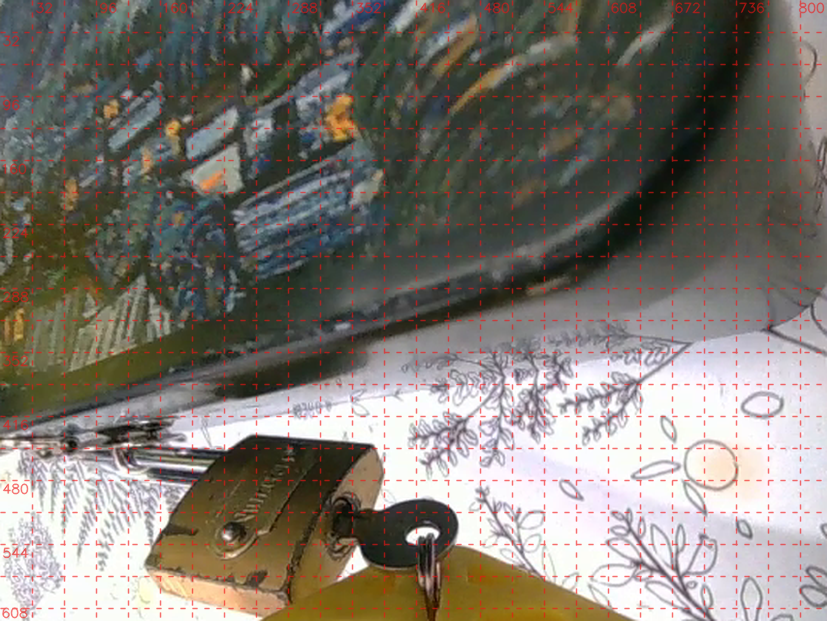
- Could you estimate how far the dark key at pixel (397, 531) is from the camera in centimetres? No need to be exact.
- approx. 9 cm
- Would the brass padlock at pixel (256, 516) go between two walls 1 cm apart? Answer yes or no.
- no
